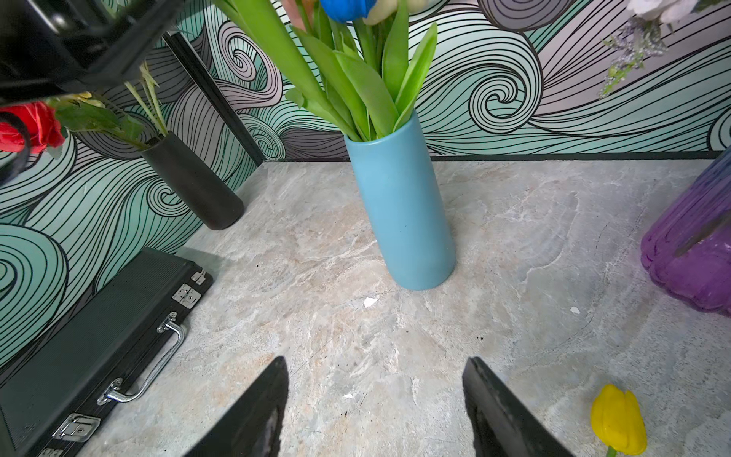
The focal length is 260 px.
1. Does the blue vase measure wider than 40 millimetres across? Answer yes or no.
Yes
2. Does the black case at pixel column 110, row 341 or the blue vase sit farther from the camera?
The black case
